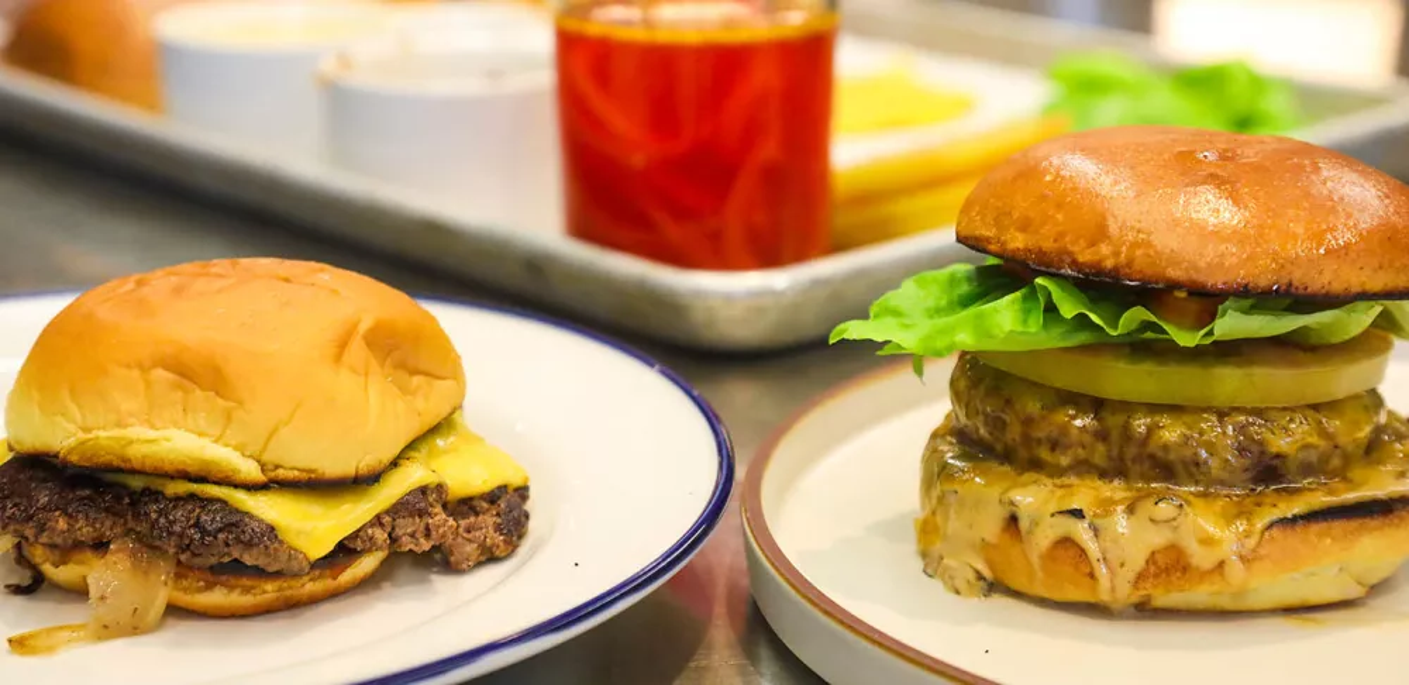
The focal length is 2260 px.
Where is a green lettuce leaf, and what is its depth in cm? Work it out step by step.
Pixel: (1168, 93)
Opposite edges: (1050, 79), (1298, 105)
Size in pixels = √((1298 - 1050)² + (105 - 79)²) = 249 px
Real size ≈ 9.2 cm
Depth = focal length × real size / size in pixels = 2260 × 9.2 / 249 = 83.5 cm
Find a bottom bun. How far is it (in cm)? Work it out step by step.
Pixel: (220, 585)
Opposite edges: (26, 557), (369, 577)
Size in pixels = √((369 - 26)² + (577 - 557)²) = 344 px
Real size ≈ 7.7 cm
Depth = focal length × real size / size in pixels = 2260 × 7.7 / 344 = 50.6 cm
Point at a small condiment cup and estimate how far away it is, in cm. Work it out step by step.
Pixel: (452, 116)
Opposite edges: (320, 71), (557, 152)
Size in pixels = √((557 - 320)² + (152 - 71)²) = 250 px
Real size ≈ 8.3 cm
Depth = focal length × real size / size in pixels = 2260 × 8.3 / 250 = 75.0 cm
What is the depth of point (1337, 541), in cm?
51.9
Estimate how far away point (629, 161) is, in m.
0.700
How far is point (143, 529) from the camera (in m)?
0.506
